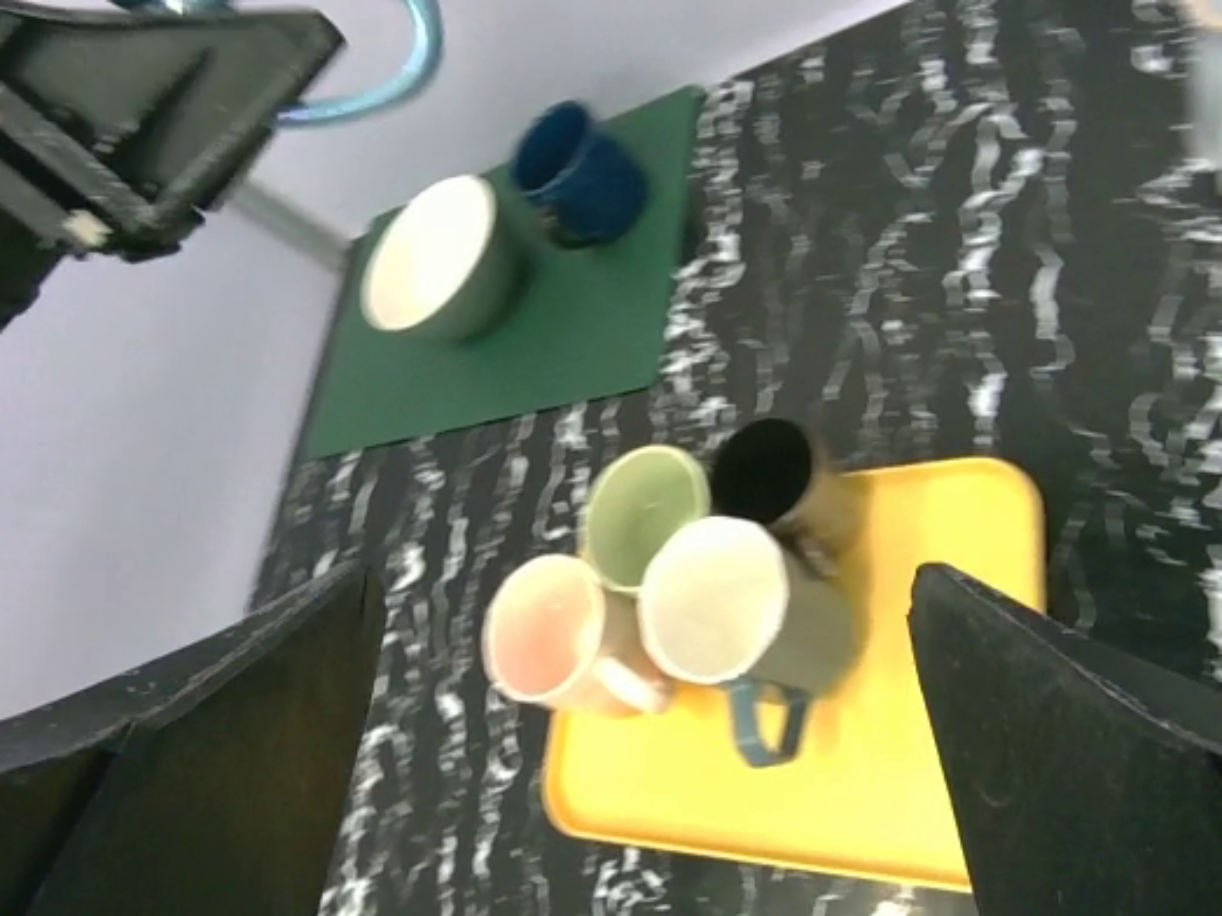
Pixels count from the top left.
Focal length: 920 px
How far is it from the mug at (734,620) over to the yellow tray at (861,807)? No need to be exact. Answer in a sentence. The distance from the mug at (734,620) to the yellow tray at (861,807) is 13 cm.
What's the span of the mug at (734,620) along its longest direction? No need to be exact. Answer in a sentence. The real-world length of the mug at (734,620) comes to approximately 11 cm.
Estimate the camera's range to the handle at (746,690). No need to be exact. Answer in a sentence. Relative to the camera, the handle at (746,690) sits at a depth of 43 cm.
